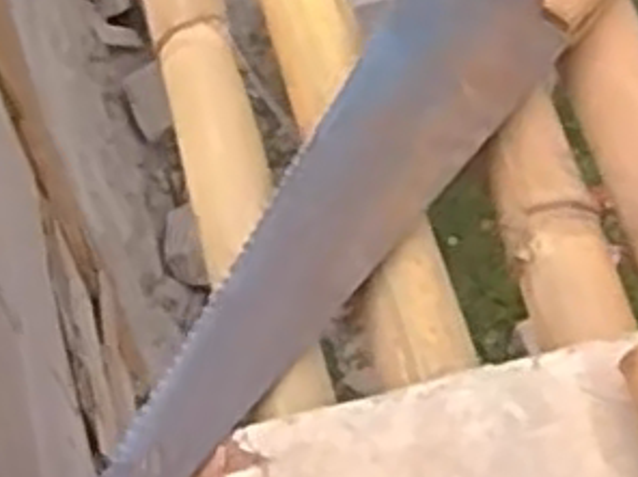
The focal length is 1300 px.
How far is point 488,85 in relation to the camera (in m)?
0.755

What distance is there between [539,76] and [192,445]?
0.953ft

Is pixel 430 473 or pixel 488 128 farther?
pixel 488 128

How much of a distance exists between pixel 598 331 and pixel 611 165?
11.1cm

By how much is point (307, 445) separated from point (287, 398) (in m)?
0.031

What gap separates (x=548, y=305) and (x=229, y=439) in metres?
0.188

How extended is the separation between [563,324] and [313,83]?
0.219m

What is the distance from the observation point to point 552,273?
0.719 metres

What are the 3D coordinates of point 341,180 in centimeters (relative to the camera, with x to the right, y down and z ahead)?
(1.3, -3.3, 73.2)

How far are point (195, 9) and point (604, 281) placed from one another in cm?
30.4

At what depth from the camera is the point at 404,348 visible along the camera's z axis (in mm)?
702

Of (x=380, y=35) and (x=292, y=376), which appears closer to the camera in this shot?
(x=292, y=376)

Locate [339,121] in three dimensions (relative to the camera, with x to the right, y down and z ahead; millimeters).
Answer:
(12, -68, 754)

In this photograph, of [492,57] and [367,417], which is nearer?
[367,417]

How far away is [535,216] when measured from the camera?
73.5 cm

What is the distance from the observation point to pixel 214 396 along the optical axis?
682mm

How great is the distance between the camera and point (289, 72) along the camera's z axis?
0.818 metres

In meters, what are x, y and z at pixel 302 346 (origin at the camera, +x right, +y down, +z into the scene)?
(-0.009, 0.057, 0.695)

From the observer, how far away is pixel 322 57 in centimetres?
81.8

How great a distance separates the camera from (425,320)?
710mm

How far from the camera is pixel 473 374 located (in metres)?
0.679
